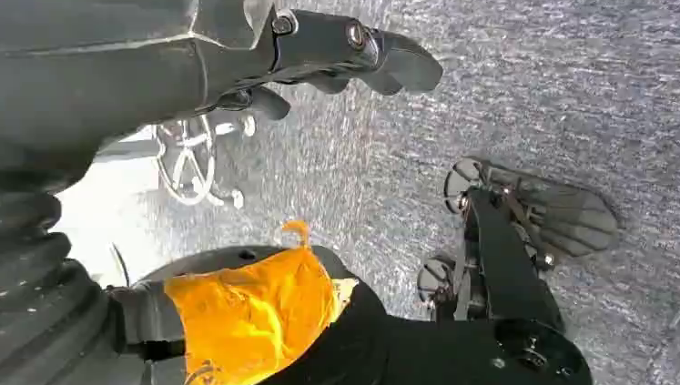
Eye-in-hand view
Question: Range to the spot at pixel x=634, y=291? Measure in inches. Roughly is fine. Leave out the unit.
Answer: 19

Question: How far back from the lens is the spot at pixel x=610, y=129? Measure in inches. Roughly is fine. Leave out the unit.
Answer: 18

Question: What's the 3D distance the spot at pixel x=610, y=129 to the spot at pixel x=634, y=291? Measure in inches. Roughly is fine. Leave out the unit.
Answer: 8

Question: please estimate depth for the spot at pixel x=231, y=205
Measure in inches. Roughly is fine. Leave out the unit.
Answer: 40

Question: How far is the spot at pixel x=231, y=205 from the spot at pixel x=285, y=197? Measure in inches. Roughly is fine. Leave out the unit.
Answer: 8

Question: Determine whether the spot at pixel x=285, y=197 or the spot at pixel x=137, y=228 is closer to the camera.
Answer: spot at pixel x=285, y=197

Question: Give the 3D distance separating the spot at pixel x=342, y=101 and the spot at pixel x=137, y=228. Measure in inches. Roughly is fine. Leave out the unit.
Answer: 42

